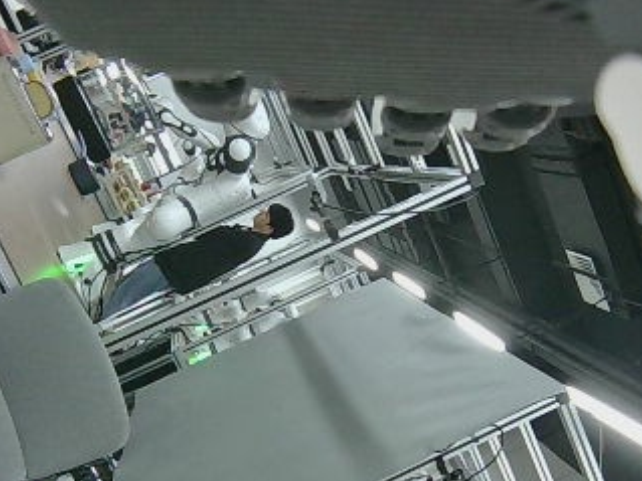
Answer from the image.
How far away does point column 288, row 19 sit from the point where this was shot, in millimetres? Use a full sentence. Point column 288, row 19 appears at a camera distance of 94 mm.
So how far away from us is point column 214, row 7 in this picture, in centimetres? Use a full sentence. Point column 214, row 7 lies at roughly 9.4 cm from the camera.
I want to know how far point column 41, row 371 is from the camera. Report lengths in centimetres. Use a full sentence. From the viewpoint of this photo, point column 41, row 371 is 210.6 cm away.
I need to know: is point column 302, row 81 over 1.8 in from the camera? yep
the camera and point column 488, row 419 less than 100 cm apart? nope
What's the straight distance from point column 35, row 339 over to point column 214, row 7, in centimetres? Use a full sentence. As the crow flies, point column 35, row 339 to point column 214, row 7 is 214.1 cm.
